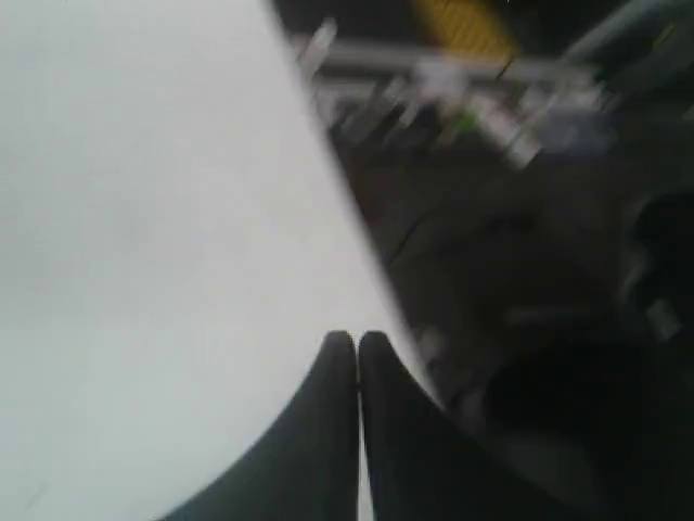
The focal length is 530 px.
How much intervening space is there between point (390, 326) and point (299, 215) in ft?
0.29

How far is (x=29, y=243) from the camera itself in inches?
10.12

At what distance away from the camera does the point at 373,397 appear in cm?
9.0

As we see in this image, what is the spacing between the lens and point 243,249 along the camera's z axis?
0.30 meters

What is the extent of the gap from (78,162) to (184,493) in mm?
174

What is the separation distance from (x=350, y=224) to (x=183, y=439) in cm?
15.8

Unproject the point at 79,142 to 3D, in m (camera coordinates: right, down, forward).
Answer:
(-0.142, -0.050, 0.288)

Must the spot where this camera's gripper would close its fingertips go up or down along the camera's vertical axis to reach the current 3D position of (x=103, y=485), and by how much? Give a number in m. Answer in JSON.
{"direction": "down", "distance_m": 0.077}

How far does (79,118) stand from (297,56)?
0.520 feet

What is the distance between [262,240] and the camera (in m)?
0.31

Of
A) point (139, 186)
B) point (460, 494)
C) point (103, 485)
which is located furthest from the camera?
point (139, 186)

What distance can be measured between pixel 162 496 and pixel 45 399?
6.7 centimetres

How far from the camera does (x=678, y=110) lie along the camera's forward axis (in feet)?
5.53

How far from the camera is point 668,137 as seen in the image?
1688 millimetres

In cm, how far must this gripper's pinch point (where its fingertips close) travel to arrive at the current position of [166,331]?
17.4

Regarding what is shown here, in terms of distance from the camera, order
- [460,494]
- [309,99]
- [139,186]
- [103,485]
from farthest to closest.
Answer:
[309,99], [139,186], [103,485], [460,494]

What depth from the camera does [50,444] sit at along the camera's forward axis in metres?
0.23

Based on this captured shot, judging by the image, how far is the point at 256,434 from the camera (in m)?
0.27

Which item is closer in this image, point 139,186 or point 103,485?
point 103,485

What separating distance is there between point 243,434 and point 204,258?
0.09 metres

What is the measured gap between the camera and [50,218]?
0.27m

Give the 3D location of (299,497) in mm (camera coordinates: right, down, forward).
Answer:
(-5, 30, 62)

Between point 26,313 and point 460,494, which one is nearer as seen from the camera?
point 460,494

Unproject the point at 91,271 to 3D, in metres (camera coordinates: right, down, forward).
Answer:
(-0.124, 0.017, 0.264)

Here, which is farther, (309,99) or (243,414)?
(309,99)

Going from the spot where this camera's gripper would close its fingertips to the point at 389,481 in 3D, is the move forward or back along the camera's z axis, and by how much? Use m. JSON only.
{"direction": "back", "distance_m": 0.052}

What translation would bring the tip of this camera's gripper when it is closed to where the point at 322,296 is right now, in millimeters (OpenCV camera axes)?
(-13, 3, 192)
